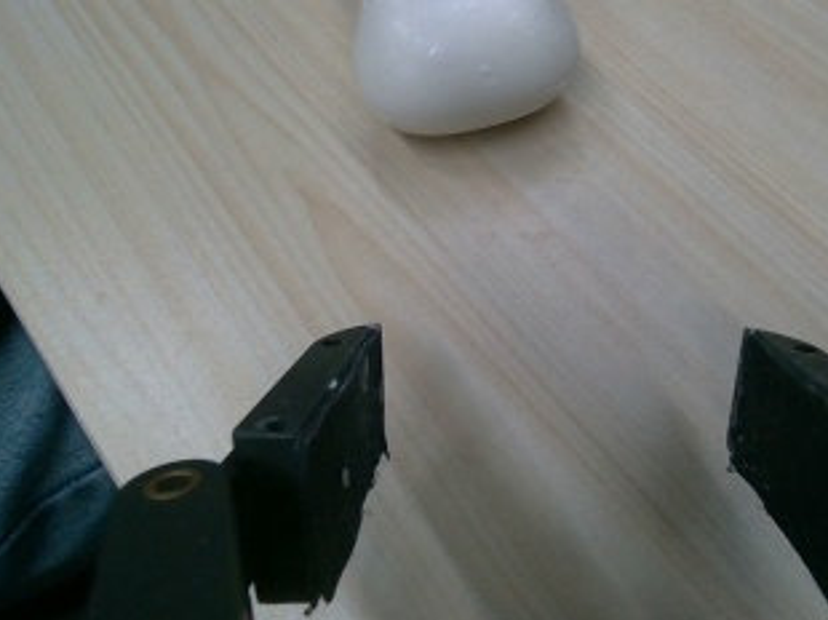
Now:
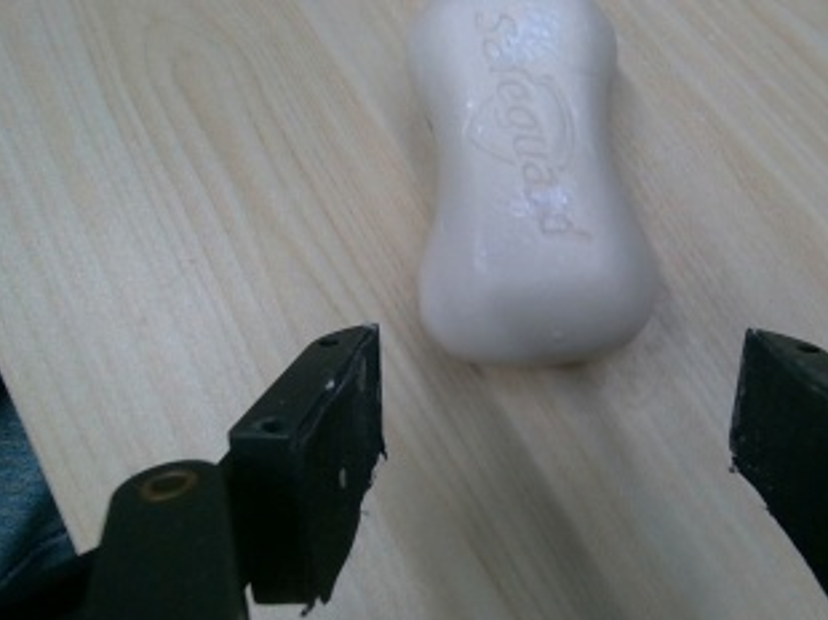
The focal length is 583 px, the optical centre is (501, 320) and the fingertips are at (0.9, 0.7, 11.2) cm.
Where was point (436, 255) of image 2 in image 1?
[364, 32]
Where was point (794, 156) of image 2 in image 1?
out of view
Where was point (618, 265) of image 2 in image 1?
[538, 15]
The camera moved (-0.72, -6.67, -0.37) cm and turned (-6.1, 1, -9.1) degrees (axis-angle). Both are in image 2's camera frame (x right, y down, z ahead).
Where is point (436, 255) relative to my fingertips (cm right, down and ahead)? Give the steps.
In image 1: (364, 32)
Lens distortion: small
Without the rotation = (364, 32) rotated by (6.1, -1, 9.1) degrees = (400, -72)
Disparity in y = -72 − 255 = -327 px
Pixels from centre = -72 − 320 = -392 px
Depth = (focal length × move down − pixels from centre × move ahead) / disparity = (583 × (-6.67) − (-392) × (-0.37)) / (-327) = (-3888.61 − 145.04) / (-327) = -4033.65 / (-327) = 12.3 cm
Right of the camera = (x − centre x) × depth / focal length = (436 − 501) × 12.3 / 583 = -1.4 cm
Down from the camera = (y − centre y) × depth / focal length = (255 − 320) × 12.3 / 583 = -1.4 cm
From the fingertips = (right, down, depth) − fingertips = (-1.4, -1.4, 12.3) − (0.9, 0.7, 11.2) = (-2.3, -2.1, 1.1) cm
Between the fingers? no
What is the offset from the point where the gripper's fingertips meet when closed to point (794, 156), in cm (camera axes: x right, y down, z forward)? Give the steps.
In image 1: out of view, so can't triangulate
Estimated depth ≈ 15.9 cm
Right of the camera = (x − centre x) × depth / focal length = (794 − 501) × 15.9 / 583 = 8.0 cm
Down from the camera = (y − centre y) × depth / focal length = (156 − 320) × 15.9 / 583 = -4.5 cm
From the fingertips = (right, down, depth) − fingertips = (8.0, -4.5, 15.9) − (0.9, 0.7, 11.2) = (7.1, -5.2, 4.7) cm
Between the fingers? no
